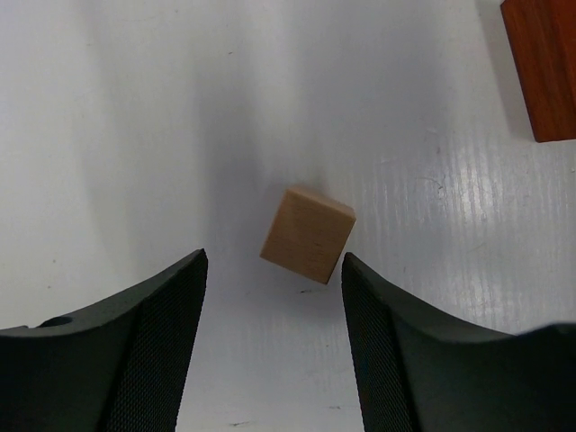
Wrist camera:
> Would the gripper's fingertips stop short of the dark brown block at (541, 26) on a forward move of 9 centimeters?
no
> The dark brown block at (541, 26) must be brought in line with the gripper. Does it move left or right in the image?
left
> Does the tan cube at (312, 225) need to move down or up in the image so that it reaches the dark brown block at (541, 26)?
up
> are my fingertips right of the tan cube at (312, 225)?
no
